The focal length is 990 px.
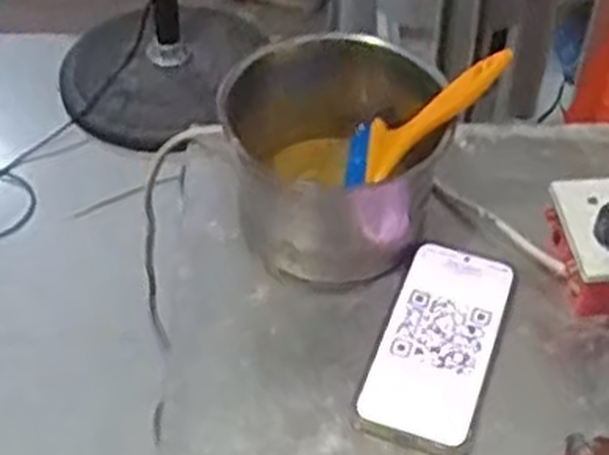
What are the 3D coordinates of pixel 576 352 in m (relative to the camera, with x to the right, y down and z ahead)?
(0.182, 0.084, 0.656)

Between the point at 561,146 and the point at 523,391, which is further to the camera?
the point at 561,146

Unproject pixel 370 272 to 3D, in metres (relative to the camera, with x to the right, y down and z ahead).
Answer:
(0.046, 0.032, 0.696)

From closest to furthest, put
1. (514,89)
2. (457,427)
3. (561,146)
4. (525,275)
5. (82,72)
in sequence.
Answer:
(457,427)
(525,275)
(561,146)
(514,89)
(82,72)

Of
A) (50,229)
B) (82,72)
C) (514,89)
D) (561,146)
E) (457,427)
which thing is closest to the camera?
(457,427)

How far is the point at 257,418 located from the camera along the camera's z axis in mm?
623

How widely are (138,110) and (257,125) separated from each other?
50.65 inches

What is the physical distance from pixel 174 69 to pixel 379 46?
4.430 ft

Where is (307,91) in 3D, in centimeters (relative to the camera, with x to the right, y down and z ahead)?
(0.2, -9.9, 71.8)

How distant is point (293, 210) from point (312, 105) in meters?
0.102

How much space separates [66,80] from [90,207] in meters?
0.333

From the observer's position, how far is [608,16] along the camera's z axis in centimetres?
126.3

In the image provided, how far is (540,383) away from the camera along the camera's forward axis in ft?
2.076

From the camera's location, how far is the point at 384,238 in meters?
0.676

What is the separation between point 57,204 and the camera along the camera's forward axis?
1806 millimetres

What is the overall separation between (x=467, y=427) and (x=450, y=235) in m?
0.160

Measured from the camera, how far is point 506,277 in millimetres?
689

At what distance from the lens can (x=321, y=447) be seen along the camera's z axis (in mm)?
608

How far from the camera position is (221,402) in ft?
2.070

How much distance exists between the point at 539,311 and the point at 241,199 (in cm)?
22.8

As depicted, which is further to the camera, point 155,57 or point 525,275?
point 155,57

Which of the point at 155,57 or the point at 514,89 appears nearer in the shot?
the point at 514,89

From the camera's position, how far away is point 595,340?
0.663m
